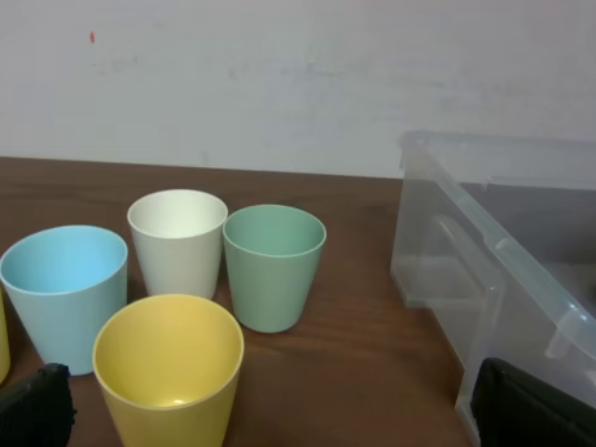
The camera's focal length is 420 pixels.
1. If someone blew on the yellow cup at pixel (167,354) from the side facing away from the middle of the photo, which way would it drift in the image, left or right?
right
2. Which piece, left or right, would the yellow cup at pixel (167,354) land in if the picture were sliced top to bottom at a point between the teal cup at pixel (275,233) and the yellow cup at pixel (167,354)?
left
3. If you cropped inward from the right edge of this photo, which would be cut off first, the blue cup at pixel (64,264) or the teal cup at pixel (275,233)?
the teal cup
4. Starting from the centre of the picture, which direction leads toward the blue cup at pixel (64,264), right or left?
left
